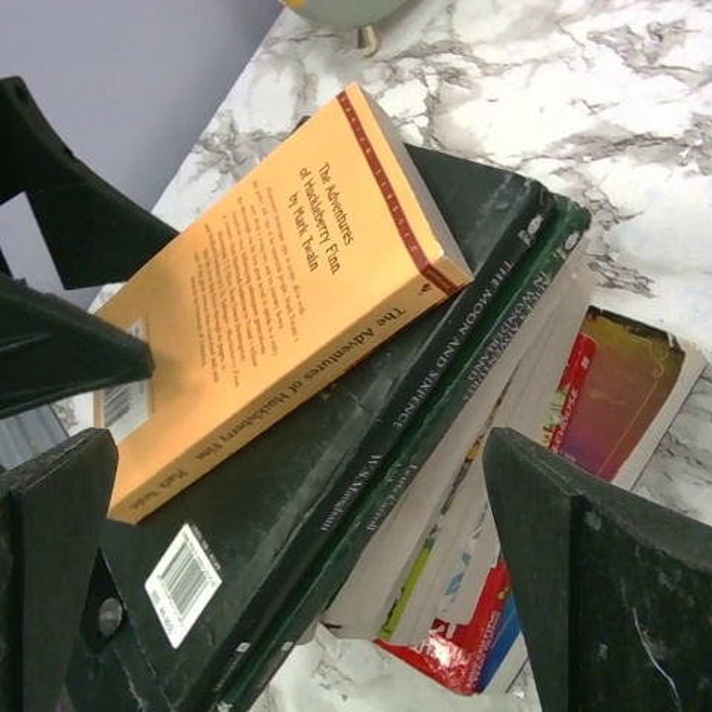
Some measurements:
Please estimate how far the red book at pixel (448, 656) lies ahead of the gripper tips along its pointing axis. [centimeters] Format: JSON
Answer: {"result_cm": 0.8}
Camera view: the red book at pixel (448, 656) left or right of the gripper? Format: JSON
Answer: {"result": "right"}
